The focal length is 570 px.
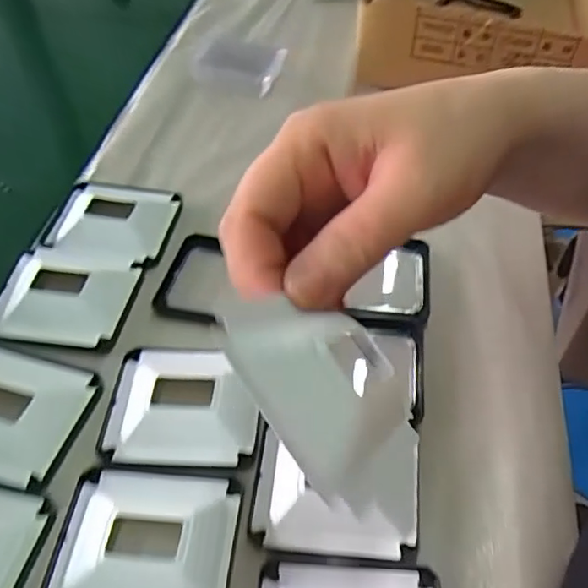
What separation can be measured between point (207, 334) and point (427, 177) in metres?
0.194

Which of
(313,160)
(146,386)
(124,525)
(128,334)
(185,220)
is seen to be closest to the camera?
(313,160)

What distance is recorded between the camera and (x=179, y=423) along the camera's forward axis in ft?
0.954

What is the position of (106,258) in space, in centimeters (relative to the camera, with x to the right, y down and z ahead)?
(-12.0, -2.3, 37.4)

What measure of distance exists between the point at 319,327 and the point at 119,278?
8.64 inches

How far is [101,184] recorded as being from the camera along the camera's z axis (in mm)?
416

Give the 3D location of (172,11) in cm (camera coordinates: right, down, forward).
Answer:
(-17.1, -40.0, 82.9)

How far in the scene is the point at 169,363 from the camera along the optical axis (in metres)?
0.319

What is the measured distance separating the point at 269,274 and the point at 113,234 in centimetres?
22.6

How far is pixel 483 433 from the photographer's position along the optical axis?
30.1 centimetres

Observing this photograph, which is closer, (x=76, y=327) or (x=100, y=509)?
(x=100, y=509)

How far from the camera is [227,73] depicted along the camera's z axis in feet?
1.624

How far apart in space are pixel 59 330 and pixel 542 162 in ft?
0.890

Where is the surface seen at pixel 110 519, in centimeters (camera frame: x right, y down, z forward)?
(-8.3, 10.2, 26.2)

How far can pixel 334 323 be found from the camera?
0.179 metres

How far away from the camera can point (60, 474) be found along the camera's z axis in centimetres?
28.7

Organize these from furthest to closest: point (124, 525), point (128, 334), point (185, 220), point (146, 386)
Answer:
point (185, 220) → point (128, 334) → point (146, 386) → point (124, 525)

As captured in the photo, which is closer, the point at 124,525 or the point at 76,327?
the point at 124,525

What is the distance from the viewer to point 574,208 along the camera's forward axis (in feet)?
0.884

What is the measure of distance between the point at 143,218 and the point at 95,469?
0.169m

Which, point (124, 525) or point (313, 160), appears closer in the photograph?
point (313, 160)

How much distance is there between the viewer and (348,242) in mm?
181

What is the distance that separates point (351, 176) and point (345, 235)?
2.5 centimetres
